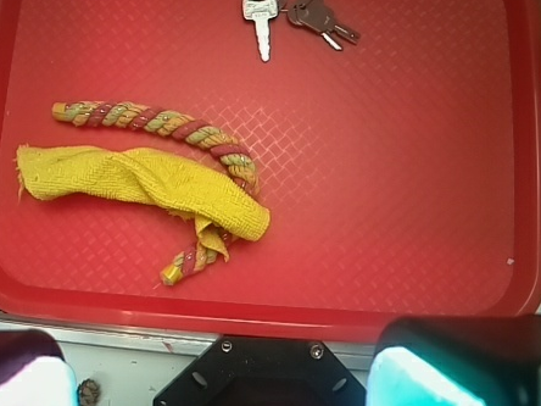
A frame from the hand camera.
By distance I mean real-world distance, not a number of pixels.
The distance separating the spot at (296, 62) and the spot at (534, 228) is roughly 8.1 inches.
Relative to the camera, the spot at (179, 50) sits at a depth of 11.5 inches.
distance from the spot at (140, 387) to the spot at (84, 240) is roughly 4.3 inches
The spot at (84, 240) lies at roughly 10.6 inches from the camera.
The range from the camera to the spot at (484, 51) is 12.7 inches.
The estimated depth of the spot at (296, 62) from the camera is 11.9 inches.
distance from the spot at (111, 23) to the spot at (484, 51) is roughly 11.2 inches
